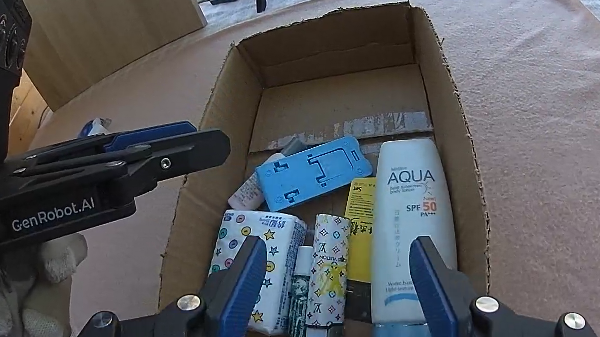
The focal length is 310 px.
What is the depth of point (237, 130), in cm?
25.1
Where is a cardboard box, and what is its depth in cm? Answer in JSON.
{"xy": [367, 74], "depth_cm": 27.2}
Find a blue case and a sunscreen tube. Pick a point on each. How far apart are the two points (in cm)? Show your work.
Blue case: at (300, 177), depth ≈ 21.2 cm
Sunscreen tube: at (412, 202), depth ≈ 16.9 cm
Difference across the image ≈ 6.8 cm
Depth difference = 21.2 − 16.9 = 4.3 cm
Total distance = √(difference across the image² + depth difference²) = √(6.8² + 4.3²) = 8.0 cm
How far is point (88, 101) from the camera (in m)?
0.483
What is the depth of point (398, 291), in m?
0.144
